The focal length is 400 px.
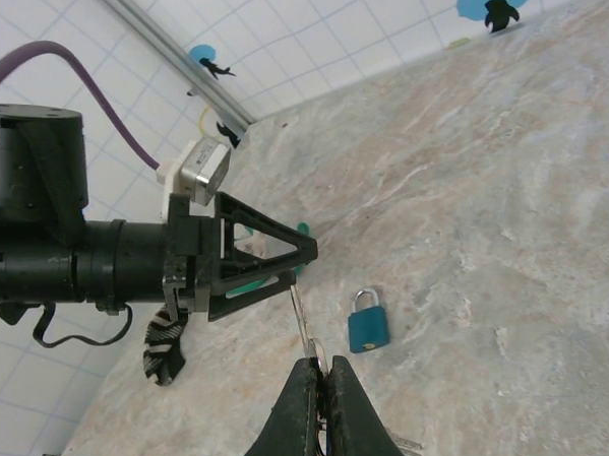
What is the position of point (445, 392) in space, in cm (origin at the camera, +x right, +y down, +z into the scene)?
(10.6, 12.3, 29.2)

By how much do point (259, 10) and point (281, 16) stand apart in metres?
0.038

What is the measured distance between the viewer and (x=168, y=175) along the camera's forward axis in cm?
28.9

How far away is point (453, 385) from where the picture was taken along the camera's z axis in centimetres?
29.1

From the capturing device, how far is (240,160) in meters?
0.803

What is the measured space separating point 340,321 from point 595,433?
0.223 m

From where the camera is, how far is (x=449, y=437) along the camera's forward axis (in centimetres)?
27.3

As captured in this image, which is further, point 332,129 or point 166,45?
point 166,45

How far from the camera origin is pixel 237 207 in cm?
26.9

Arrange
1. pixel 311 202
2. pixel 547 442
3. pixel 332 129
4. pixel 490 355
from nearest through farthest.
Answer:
pixel 547 442
pixel 490 355
pixel 311 202
pixel 332 129

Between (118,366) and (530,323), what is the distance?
627 mm

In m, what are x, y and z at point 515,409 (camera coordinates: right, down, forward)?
(0.140, 0.121, 0.256)

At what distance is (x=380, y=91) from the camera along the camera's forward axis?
23.50 inches

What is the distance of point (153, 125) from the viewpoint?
79.8 centimetres

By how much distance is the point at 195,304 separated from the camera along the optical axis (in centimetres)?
26.7

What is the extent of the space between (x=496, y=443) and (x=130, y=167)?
735mm

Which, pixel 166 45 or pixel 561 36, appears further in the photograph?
pixel 166 45
